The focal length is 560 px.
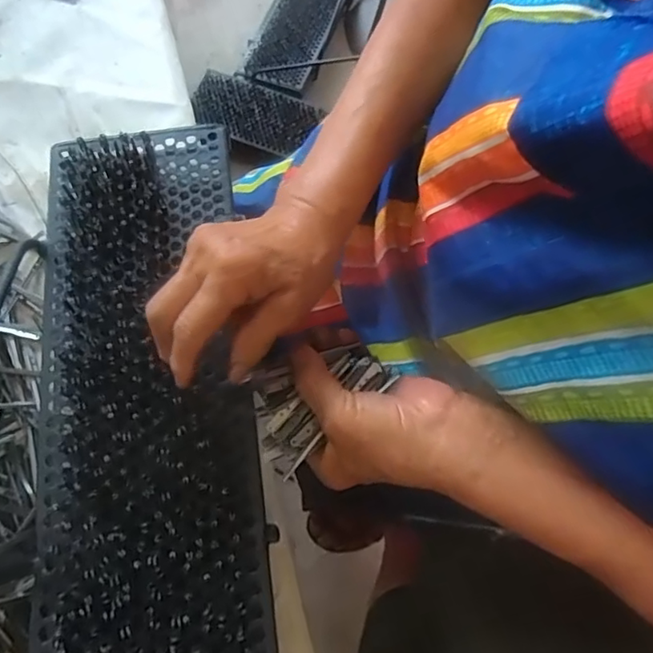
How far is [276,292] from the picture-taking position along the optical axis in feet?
1.03

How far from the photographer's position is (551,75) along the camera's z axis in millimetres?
211

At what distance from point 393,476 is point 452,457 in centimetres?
3.3

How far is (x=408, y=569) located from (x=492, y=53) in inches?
18.24

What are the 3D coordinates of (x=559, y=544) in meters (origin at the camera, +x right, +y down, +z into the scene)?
(0.113, 0.104, 0.324)

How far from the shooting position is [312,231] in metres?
0.33

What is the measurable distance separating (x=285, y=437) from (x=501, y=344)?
13.5 cm

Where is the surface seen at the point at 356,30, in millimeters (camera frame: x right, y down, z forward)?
(69, -697, 1233)

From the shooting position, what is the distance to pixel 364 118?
0.34 meters

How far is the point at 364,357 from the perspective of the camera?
37.5cm

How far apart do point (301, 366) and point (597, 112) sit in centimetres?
22.0

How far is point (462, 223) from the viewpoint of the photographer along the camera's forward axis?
0.973 feet

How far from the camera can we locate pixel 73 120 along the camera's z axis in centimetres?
49.0

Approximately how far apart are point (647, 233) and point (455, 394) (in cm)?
15.6

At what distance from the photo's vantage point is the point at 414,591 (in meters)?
0.54

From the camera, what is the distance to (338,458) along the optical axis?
1.129ft

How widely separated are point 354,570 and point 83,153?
32.94 inches

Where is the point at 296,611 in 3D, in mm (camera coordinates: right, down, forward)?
(-26, 189, 422)

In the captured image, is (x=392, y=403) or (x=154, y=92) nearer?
(x=392, y=403)
